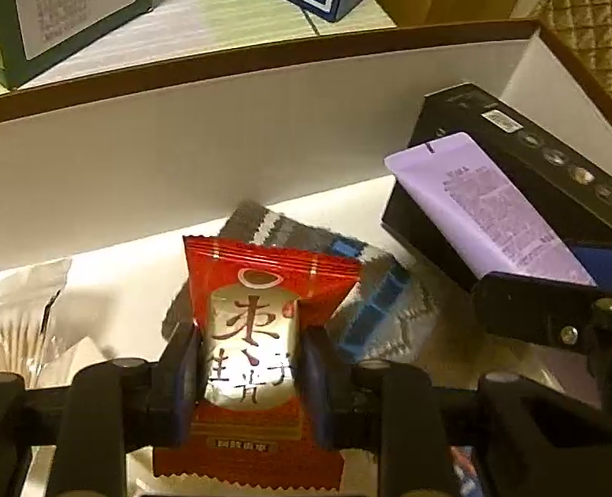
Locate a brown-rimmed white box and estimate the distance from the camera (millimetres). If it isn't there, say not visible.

(112, 192), 253 millimeters

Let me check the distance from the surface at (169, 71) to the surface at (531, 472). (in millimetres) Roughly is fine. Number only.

187

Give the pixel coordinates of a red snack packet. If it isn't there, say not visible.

(261, 318)

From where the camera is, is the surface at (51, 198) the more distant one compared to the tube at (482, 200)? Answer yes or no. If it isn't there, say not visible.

yes

